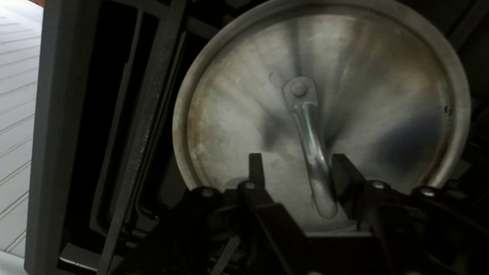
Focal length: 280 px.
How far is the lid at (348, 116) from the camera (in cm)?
16.8
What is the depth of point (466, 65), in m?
0.178
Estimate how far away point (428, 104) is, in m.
0.169
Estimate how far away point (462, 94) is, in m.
0.161
